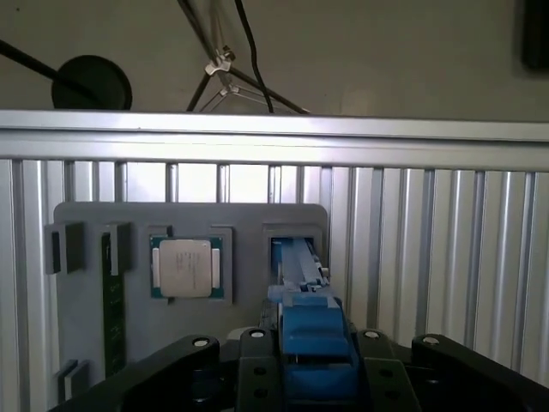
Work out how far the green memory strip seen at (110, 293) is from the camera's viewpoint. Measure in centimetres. 24.2 centimetres
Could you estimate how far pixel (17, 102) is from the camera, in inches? 42.7 inches
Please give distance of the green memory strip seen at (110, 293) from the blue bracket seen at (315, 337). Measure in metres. 0.190 metres
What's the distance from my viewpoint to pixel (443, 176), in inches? 10.4 inches
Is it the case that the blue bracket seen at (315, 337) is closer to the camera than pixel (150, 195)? yes
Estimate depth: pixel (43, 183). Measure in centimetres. 26.0 centimetres
